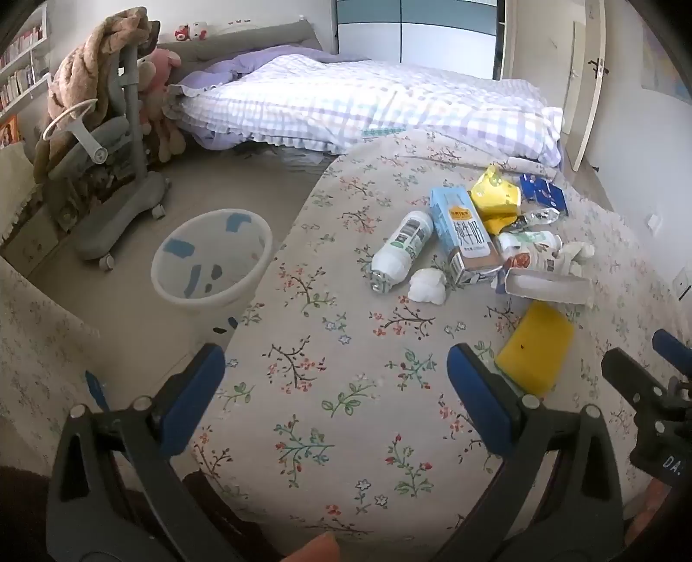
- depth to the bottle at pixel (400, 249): 9.9 in
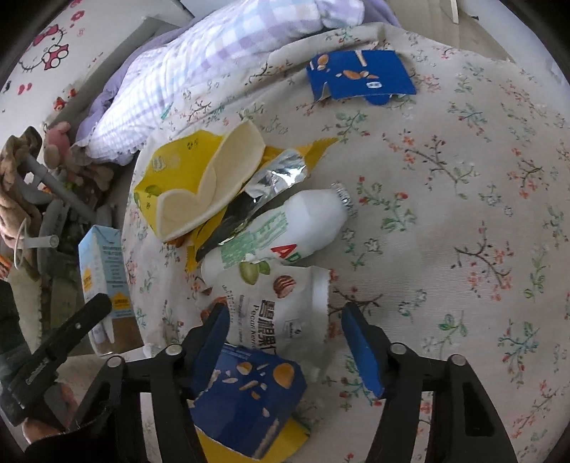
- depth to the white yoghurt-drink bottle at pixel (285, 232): 5.1 in
